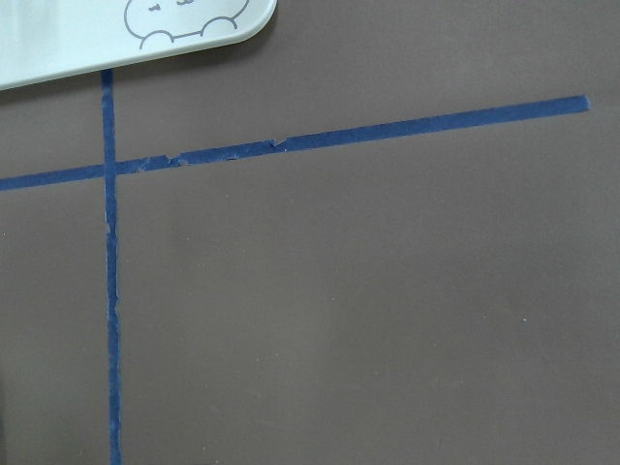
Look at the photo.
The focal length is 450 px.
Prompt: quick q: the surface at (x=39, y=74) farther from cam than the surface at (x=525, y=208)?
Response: Yes.

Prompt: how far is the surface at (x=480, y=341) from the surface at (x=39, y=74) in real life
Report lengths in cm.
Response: Somewhere around 37.9 cm.

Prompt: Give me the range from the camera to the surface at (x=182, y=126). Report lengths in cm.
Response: Close to 32.9 cm.

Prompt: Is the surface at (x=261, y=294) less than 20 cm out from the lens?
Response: No.

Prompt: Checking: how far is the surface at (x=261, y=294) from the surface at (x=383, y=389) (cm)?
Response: Just about 10.0 cm.

